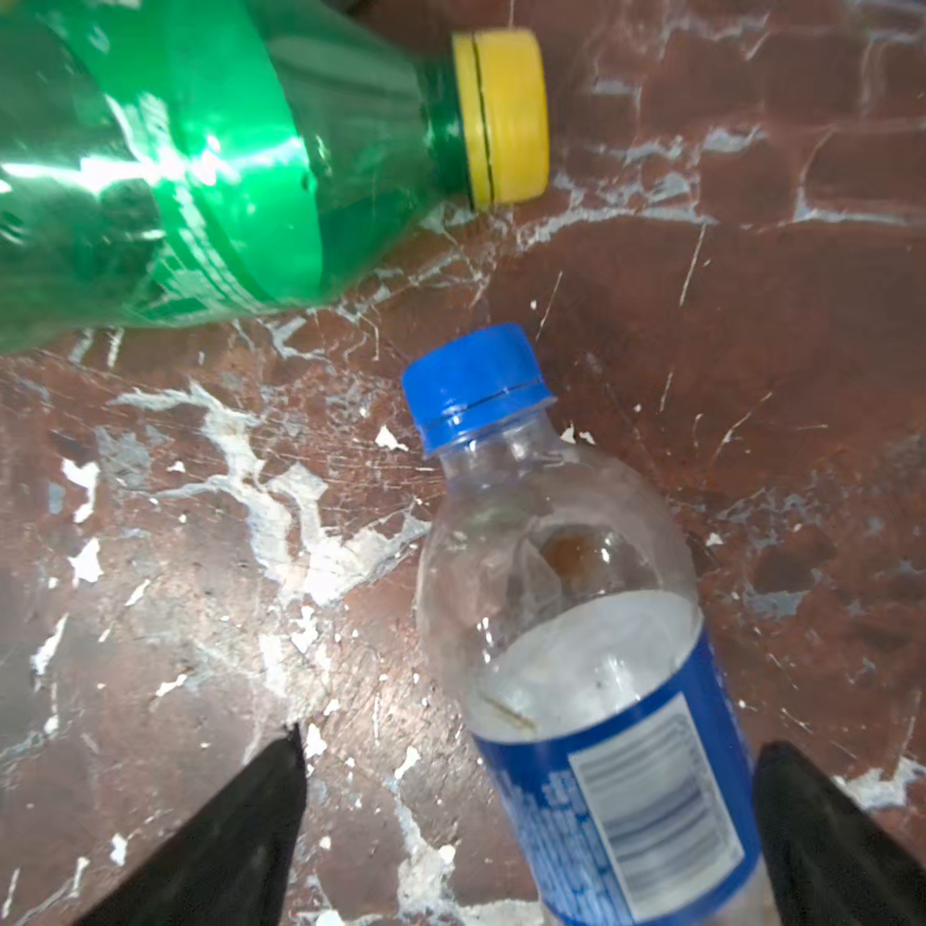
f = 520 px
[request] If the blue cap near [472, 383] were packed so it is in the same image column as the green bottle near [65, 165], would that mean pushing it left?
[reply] Yes
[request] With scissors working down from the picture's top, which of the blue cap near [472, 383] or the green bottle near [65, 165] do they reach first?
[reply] The green bottle
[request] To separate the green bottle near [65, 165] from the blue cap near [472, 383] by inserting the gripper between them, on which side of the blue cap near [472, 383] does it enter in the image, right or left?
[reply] Left
